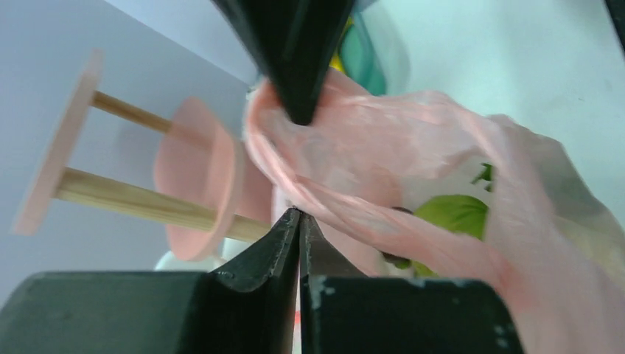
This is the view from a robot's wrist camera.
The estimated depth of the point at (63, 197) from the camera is 27.7 cm.
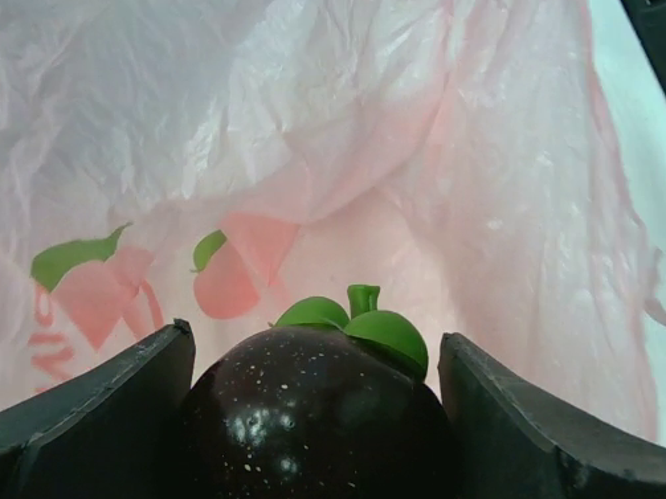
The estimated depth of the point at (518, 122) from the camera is 19.0 cm.
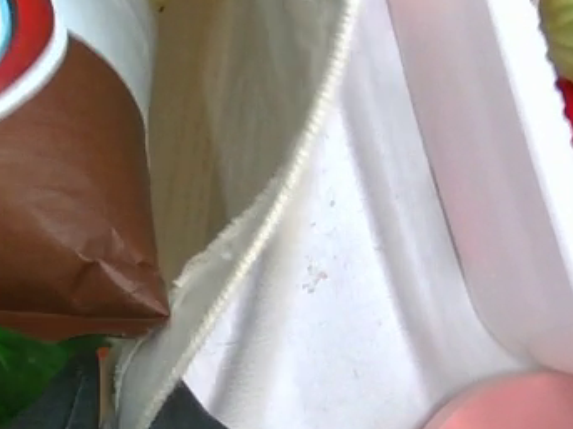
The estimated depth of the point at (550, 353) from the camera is 41.7 cm.
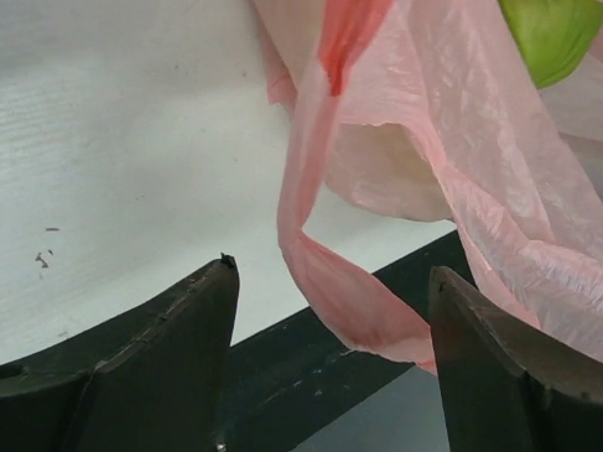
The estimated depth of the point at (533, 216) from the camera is 20.9 cm.
